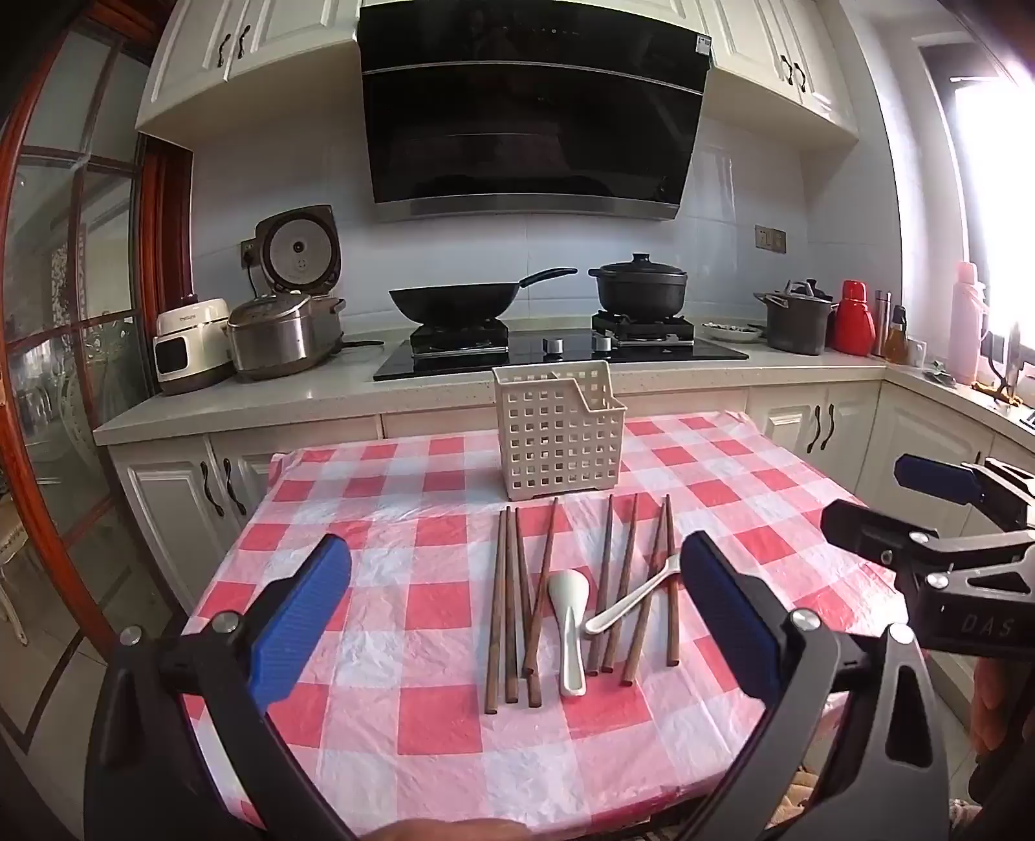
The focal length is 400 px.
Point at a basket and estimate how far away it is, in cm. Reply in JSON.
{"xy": [557, 440], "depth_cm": 46.2}
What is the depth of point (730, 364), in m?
0.738
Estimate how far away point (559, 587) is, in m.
0.318
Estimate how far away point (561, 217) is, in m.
1.120
